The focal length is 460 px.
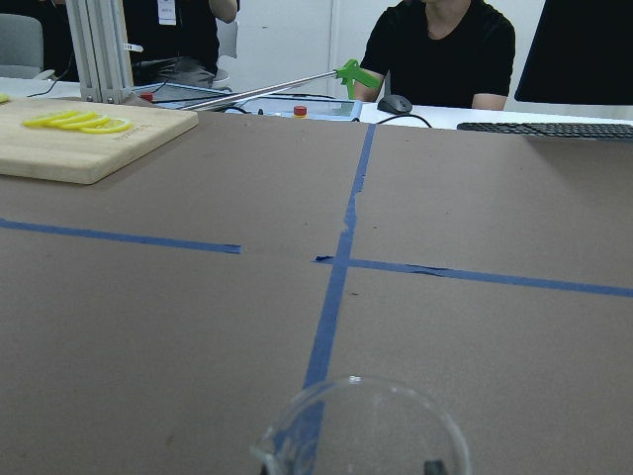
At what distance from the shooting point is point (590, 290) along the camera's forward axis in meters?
0.297

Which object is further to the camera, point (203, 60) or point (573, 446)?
point (203, 60)

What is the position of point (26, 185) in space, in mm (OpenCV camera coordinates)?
(-262, -45, 410)

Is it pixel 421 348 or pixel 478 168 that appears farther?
pixel 478 168

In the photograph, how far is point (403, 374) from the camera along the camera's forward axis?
0.730 feet

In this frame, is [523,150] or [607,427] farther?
[523,150]

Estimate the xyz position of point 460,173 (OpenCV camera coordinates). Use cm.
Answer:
(15.2, -6.6, 48.7)

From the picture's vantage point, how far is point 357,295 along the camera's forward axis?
0.280 meters

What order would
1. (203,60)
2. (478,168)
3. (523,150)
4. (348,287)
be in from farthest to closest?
(203,60), (523,150), (478,168), (348,287)

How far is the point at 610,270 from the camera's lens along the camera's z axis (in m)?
0.320

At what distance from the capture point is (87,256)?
0.307 meters

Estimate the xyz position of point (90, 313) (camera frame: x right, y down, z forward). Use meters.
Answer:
(-0.126, 0.043, 0.254)

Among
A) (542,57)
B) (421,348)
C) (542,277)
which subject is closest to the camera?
(421,348)

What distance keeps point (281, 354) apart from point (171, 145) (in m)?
0.376

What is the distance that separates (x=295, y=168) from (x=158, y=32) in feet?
4.383

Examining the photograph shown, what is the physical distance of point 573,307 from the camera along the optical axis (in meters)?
0.279

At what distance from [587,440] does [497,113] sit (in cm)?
119.6

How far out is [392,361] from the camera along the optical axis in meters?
0.230

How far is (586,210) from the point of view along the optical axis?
0.414 meters

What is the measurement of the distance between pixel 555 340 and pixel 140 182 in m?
0.360

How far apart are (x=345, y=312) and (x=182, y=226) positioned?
6.22 inches

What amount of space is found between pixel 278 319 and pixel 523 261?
0.185 metres

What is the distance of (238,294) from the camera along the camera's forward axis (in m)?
0.276
